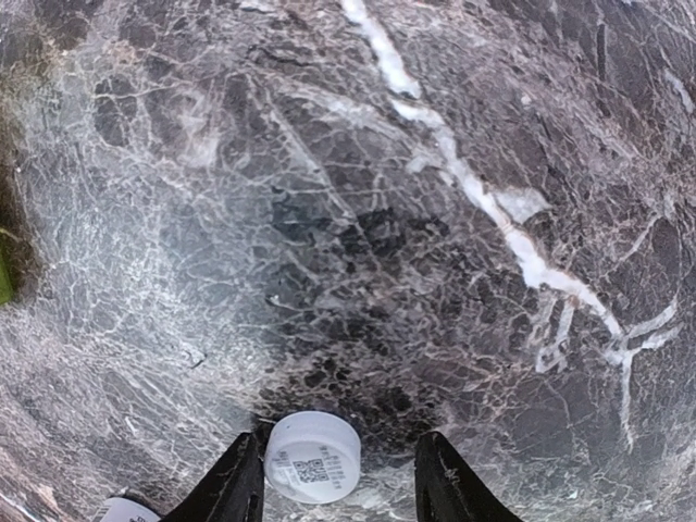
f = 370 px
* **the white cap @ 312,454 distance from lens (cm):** 8.4
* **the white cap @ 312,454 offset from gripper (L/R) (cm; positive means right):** -0.7
